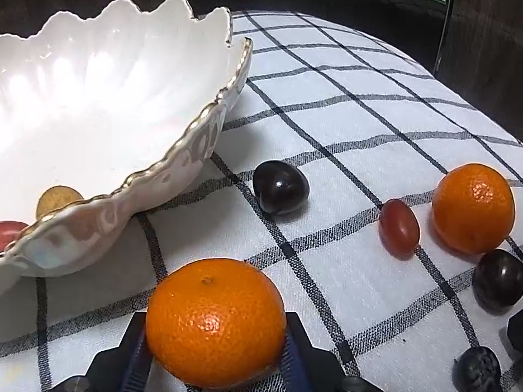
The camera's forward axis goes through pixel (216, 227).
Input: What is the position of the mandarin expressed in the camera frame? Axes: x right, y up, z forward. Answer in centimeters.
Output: (0.1, -2.5, 9.5)
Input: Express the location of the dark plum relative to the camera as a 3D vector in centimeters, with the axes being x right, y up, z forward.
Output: (3.0, 2.2, 15.6)
